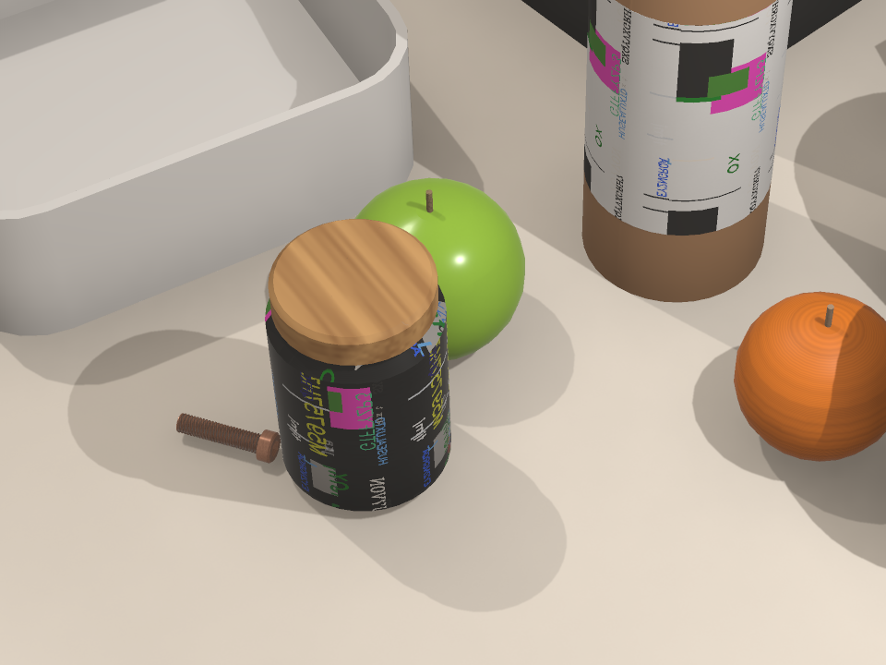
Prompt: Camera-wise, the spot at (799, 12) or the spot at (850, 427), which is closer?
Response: spot at (850, 427)

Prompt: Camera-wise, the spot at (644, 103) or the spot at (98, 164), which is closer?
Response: spot at (644, 103)

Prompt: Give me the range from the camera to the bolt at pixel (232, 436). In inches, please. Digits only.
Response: 34.8

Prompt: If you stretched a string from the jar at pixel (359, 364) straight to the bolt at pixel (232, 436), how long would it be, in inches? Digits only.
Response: 4.0

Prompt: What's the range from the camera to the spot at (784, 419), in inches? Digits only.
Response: 33.3

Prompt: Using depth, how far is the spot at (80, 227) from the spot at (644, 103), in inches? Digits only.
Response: 8.9

